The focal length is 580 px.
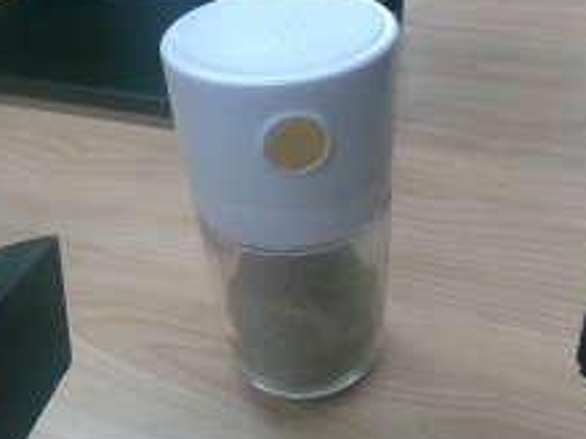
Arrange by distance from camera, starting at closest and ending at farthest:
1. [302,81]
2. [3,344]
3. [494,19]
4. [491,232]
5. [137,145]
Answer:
[3,344], [302,81], [491,232], [137,145], [494,19]

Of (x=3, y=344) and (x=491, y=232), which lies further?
(x=491, y=232)

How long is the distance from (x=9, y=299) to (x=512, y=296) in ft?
0.75

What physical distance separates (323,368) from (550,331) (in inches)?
3.99

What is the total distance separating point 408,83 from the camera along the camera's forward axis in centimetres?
41.3

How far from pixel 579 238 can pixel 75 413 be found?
0.792 ft

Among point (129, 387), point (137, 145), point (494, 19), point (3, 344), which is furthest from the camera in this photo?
point (494, 19)

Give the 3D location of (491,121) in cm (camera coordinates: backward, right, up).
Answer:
(-37.0, 12.5, 6.2)

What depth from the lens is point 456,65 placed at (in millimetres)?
430

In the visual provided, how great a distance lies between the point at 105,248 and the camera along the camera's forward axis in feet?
0.99

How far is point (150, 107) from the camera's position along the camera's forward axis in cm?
41.4

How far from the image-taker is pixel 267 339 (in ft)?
0.64

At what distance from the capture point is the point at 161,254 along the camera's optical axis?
29.5 centimetres

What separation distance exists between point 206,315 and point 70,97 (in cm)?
26.3

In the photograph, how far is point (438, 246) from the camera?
28.2cm

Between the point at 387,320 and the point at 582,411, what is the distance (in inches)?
3.13

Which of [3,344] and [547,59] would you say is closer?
[3,344]

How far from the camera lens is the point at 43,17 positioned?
0.57 metres

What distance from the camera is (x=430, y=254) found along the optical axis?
0.911 ft

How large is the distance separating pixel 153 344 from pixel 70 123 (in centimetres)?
23.5

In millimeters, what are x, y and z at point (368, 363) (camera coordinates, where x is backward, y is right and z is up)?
(-225, 29, -56)

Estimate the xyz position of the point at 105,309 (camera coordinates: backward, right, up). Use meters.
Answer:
(-0.268, -0.088, -0.042)
